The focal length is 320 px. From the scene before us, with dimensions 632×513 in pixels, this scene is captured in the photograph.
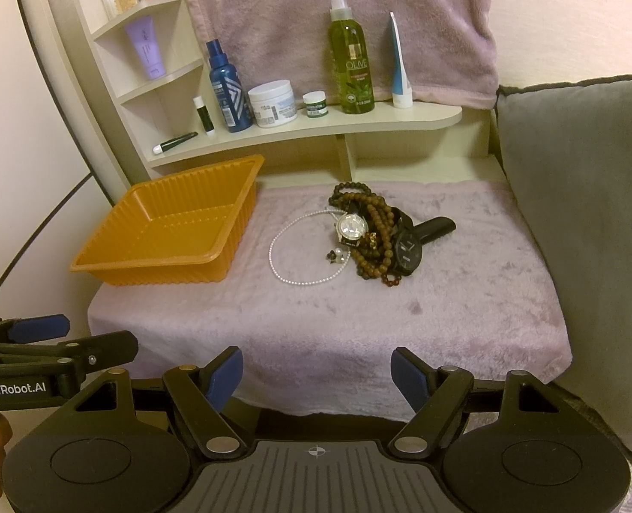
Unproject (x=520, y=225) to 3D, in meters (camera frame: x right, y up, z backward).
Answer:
(0.254, 0.043, -0.344)

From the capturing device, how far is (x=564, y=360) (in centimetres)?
23.8

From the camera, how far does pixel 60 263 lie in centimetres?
50.8

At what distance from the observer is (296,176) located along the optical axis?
52.5 centimetres

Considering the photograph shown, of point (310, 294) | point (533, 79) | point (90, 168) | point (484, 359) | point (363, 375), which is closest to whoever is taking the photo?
point (484, 359)

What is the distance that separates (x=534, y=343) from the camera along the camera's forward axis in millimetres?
244

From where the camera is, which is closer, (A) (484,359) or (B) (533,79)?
(A) (484,359)

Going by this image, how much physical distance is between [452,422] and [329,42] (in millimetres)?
440

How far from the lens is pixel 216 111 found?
0.502 m

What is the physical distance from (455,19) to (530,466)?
475mm

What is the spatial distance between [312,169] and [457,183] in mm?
238

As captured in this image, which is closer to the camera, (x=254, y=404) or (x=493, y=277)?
(x=493, y=277)

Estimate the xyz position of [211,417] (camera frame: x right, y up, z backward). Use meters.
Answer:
(-0.023, -0.036, -0.063)

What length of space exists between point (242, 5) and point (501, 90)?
0.396 metres

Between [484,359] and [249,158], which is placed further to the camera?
[249,158]

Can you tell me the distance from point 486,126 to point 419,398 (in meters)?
0.492

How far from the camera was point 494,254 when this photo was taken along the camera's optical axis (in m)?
0.323

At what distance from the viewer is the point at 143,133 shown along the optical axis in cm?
47.6

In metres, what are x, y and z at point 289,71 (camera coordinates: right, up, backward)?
(-0.039, 0.277, -0.427)

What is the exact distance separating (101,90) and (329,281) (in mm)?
597

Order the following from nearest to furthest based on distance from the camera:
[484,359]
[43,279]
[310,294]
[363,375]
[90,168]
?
[484,359] < [363,375] < [310,294] < [43,279] < [90,168]

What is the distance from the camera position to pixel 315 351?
0.295 m

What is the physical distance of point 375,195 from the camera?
40.2cm
